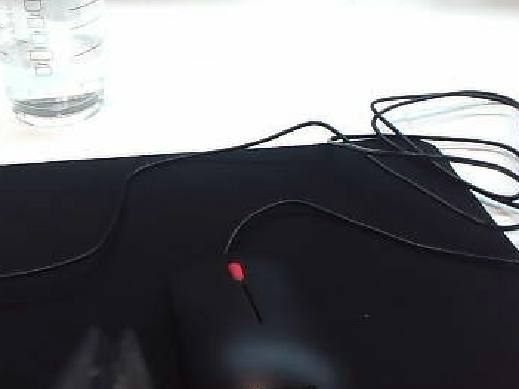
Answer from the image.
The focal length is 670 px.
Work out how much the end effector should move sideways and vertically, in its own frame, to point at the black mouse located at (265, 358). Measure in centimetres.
right 3.9 cm, down 12.6 cm
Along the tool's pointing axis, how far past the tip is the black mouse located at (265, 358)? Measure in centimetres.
9.7 cm
